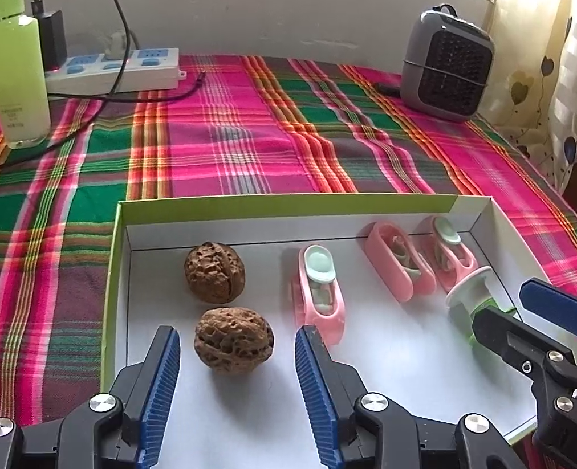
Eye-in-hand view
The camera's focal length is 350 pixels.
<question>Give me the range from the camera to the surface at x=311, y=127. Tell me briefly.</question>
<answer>It's roughly 30.8 cm from the lens.</answer>
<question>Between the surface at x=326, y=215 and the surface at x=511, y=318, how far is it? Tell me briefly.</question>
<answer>~11.2 cm</answer>
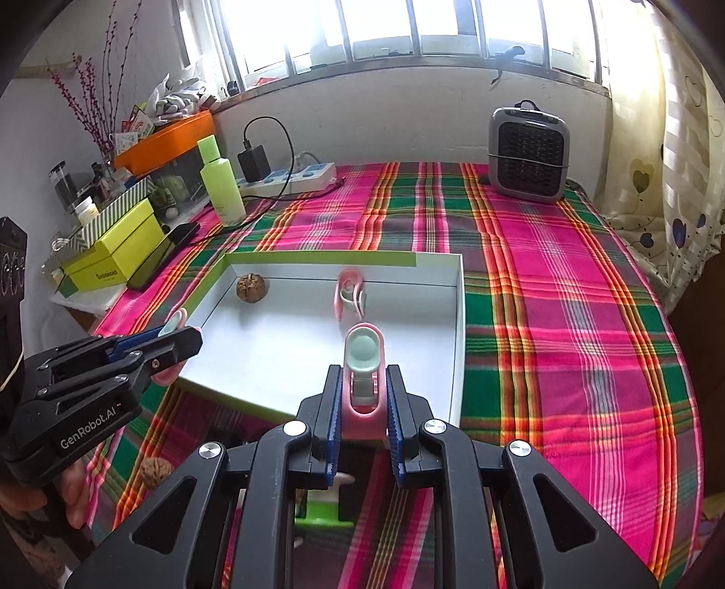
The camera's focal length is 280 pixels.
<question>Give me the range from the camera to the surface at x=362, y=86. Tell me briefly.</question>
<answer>It's roughly 45.3 cm from the lens.</answer>
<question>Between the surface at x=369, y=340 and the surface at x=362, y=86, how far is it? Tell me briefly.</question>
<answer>~57.6 cm</answer>
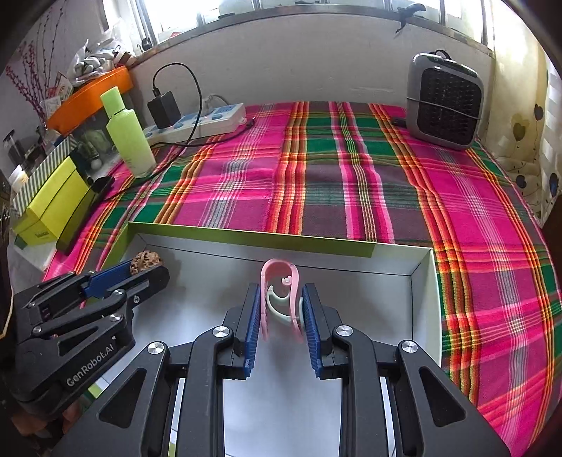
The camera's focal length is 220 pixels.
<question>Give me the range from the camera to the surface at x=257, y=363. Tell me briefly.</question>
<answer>It's roughly 11.8 cm from the lens.</answer>
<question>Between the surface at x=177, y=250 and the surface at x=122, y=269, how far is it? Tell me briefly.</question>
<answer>~5.4 cm</answer>
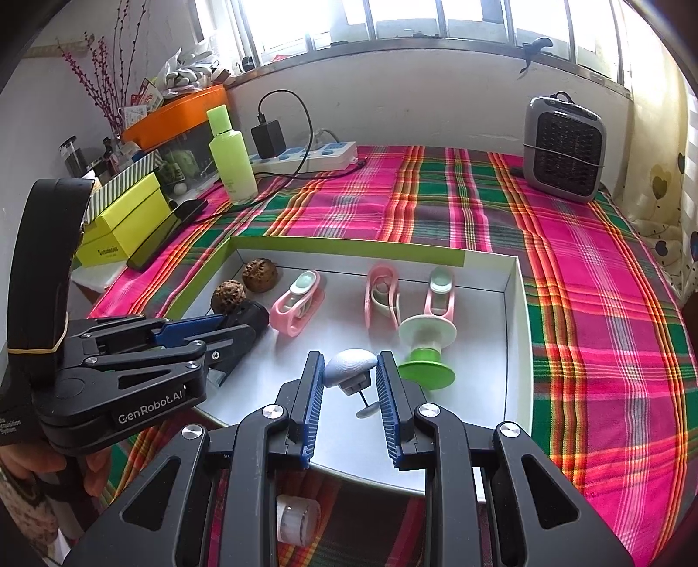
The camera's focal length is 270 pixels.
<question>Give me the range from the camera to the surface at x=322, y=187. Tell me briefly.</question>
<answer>It's roughly 34.6 cm from the lens.</answer>
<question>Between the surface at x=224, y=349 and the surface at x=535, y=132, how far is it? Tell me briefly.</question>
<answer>~39.0 cm</answer>
